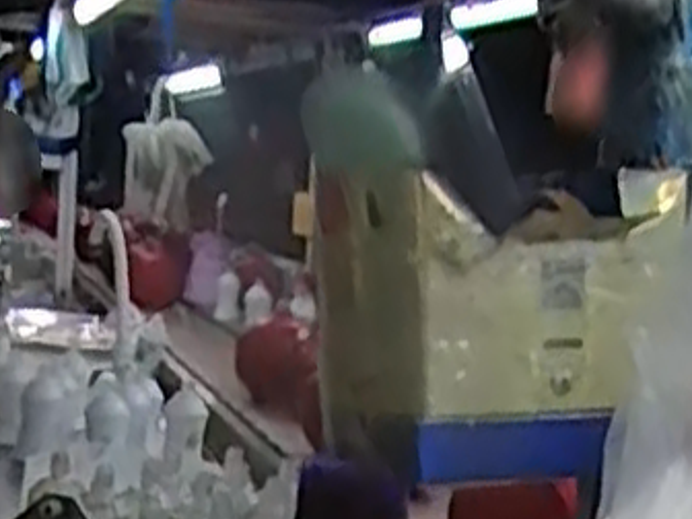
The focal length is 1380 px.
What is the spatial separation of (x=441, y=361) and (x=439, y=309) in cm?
2.3

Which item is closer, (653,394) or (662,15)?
(653,394)

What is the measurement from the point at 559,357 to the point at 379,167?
115mm

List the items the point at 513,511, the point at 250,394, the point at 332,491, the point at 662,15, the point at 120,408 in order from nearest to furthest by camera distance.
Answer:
the point at 662,15
the point at 332,491
the point at 513,511
the point at 120,408
the point at 250,394

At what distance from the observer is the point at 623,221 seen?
0.612 m

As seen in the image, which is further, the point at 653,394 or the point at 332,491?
the point at 332,491

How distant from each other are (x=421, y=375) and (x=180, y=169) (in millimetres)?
1831

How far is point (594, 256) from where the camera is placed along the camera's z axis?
2.051 ft

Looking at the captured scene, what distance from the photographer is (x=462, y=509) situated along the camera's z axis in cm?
121.6

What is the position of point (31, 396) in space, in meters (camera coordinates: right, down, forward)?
(-0.391, 0.170, 1.712)

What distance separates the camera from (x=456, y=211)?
0.596 m

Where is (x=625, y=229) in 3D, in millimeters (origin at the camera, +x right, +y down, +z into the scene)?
(125, -13, 619)

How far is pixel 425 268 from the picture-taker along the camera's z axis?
597 mm

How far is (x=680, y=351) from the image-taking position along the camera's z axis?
0.540 m

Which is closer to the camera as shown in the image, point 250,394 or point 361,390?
point 361,390

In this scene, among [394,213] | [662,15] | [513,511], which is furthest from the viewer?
[513,511]

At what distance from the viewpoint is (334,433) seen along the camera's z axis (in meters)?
0.663

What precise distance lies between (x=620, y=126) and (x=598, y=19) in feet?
0.175

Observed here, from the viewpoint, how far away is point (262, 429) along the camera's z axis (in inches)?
82.33

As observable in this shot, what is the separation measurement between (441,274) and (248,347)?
1518 mm

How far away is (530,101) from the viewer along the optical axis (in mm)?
699

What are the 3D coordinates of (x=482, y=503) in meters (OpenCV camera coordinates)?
(0.123, 0.218, 1.222)

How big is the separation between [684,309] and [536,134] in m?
0.186
